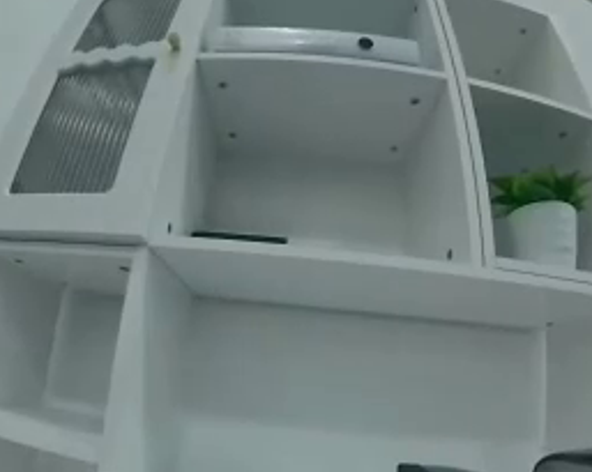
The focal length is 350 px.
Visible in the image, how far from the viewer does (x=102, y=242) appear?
38.3 centimetres

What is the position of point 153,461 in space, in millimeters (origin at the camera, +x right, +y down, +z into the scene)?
(-197, 312, 393)

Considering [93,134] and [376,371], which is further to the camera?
[376,371]

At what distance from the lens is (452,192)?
46.6 cm

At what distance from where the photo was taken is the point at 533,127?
557 millimetres

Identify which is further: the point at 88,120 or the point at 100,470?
the point at 88,120

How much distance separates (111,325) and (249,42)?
53.5 centimetres

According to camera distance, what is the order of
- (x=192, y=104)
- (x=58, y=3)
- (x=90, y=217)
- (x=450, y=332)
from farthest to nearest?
(x=58, y=3) > (x=450, y=332) > (x=192, y=104) > (x=90, y=217)

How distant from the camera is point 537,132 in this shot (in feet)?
1.852

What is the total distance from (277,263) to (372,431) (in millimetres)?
345

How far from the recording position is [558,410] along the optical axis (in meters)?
0.535

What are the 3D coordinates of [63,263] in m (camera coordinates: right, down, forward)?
(-0.322, 0.030, 0.419)

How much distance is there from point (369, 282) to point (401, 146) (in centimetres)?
33.3

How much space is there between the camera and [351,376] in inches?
21.78

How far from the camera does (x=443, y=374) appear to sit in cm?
56.1

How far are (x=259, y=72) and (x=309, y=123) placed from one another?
5.35 inches

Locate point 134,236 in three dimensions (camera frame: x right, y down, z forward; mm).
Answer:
(-185, -4, 376)

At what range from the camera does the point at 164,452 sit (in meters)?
0.437

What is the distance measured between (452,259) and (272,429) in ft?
1.254

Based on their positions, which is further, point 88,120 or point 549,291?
point 88,120

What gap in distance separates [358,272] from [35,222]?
0.414 meters

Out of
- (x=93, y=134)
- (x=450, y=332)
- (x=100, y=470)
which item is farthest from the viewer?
(x=450, y=332)

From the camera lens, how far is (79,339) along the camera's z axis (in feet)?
1.787
